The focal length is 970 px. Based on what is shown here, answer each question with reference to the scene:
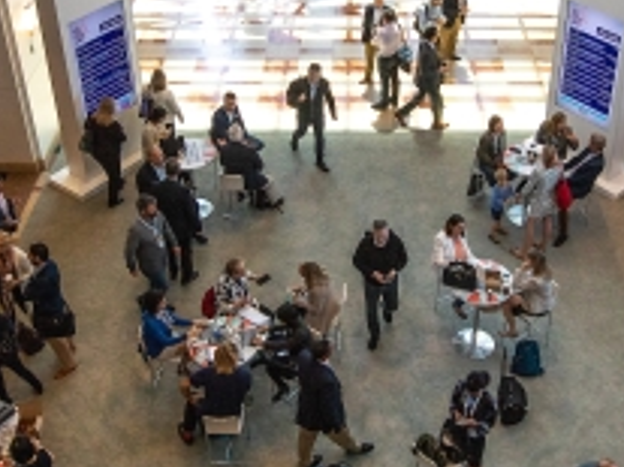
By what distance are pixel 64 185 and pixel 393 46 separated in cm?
427

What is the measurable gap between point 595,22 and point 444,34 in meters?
3.29

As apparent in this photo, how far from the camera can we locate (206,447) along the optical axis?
8056mm

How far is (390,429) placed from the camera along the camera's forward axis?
8.16m

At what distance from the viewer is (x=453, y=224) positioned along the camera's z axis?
8.61m

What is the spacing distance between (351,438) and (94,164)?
16.7 feet

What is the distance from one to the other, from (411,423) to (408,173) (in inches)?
150

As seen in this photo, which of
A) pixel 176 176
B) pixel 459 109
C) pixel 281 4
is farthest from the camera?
pixel 281 4

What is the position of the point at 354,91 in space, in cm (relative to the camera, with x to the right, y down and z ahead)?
(58, -192, 1290)

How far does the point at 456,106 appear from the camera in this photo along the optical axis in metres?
12.5

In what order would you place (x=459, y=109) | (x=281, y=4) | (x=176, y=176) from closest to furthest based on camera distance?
1. (x=176, y=176)
2. (x=459, y=109)
3. (x=281, y=4)

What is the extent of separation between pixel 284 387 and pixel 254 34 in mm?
7422

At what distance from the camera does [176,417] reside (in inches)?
329

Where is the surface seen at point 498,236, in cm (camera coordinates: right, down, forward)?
(199, 2, 1019)

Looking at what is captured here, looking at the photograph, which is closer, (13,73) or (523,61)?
(13,73)

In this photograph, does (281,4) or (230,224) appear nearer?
(230,224)

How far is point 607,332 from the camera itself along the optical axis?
9001mm

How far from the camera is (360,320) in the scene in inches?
364

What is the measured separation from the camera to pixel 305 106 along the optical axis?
36.2 ft

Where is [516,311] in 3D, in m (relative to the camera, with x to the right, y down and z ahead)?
(1.81, 0.68, 8.51)

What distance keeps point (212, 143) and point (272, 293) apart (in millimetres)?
2040

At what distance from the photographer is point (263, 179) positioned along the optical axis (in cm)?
1046

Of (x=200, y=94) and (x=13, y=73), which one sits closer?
(x=13, y=73)
